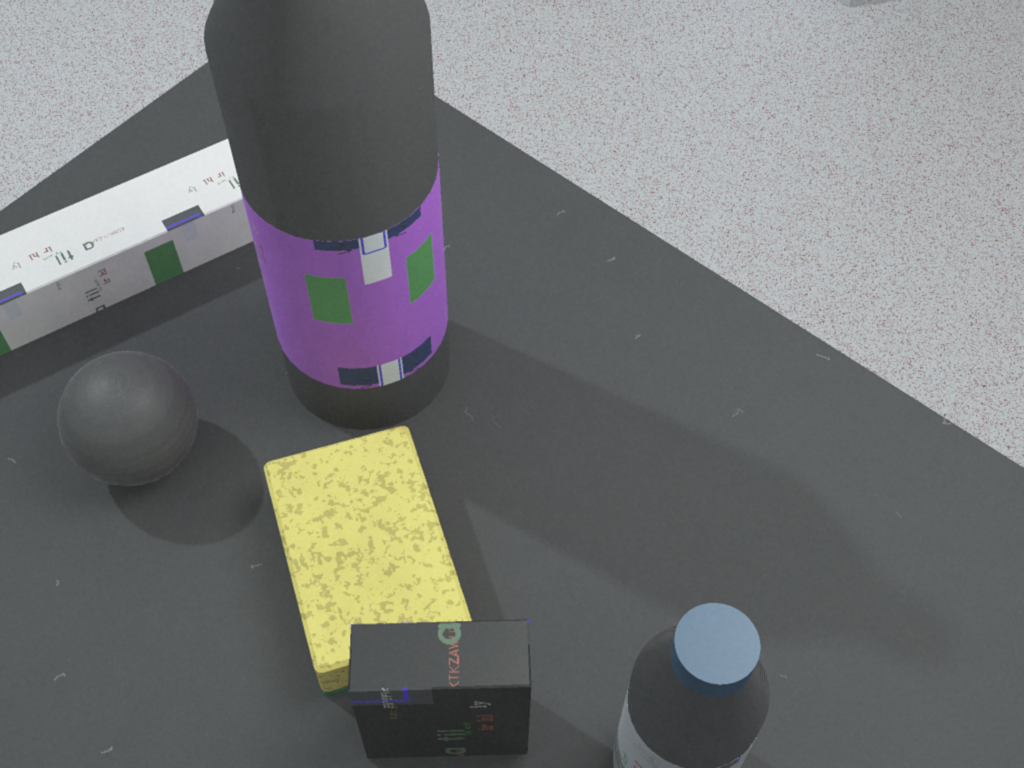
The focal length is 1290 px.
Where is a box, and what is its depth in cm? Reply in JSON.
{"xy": [441, 687], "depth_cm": 50.7}
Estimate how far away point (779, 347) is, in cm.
70.5
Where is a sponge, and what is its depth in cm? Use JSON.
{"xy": [361, 544], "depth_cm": 60.1}
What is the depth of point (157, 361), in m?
0.63
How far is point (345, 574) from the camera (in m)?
0.59
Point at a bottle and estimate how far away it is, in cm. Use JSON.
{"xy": [695, 694], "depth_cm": 46.0}
